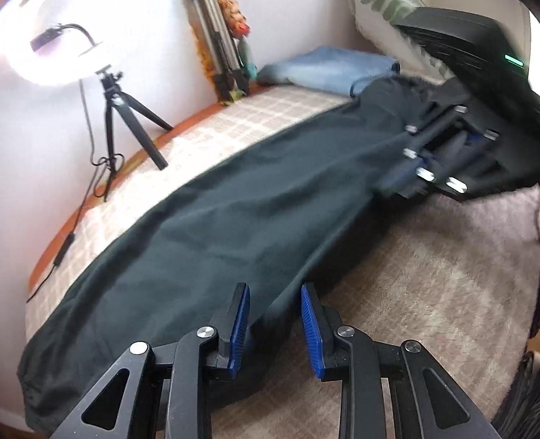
point column 208, row 52 ↔ point column 133, row 187 distance (centimeters)	31
measured depth of point column 133, row 187 (centimeters)	30
depth to point column 110, row 85 (centimeters)	25
point column 159, row 140 camera distance (centimeters)	40
farther one between point column 208, row 52 and point column 214, row 302	point column 208, row 52
farther of point column 337, row 94 and point column 376, row 237	point column 337, row 94
point column 337, row 94 / point column 159, row 140 distance (centimeters)	35
